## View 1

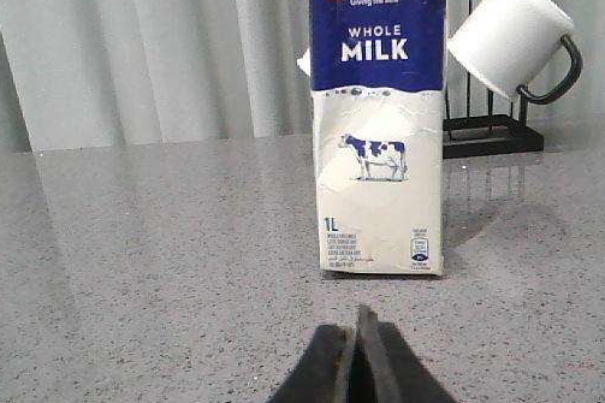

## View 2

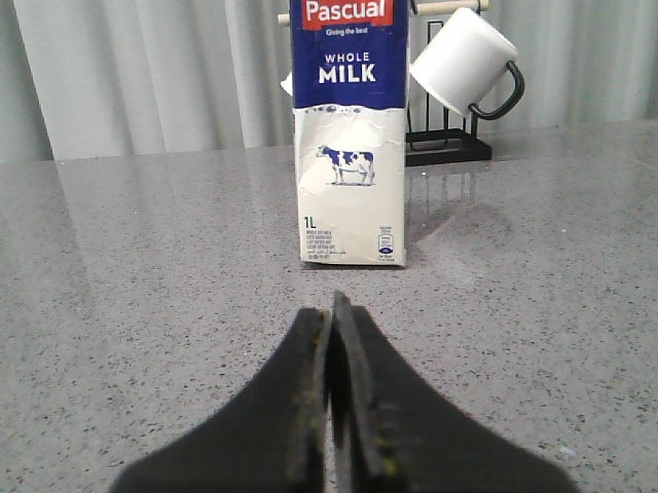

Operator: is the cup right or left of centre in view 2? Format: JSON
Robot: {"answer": "right"}
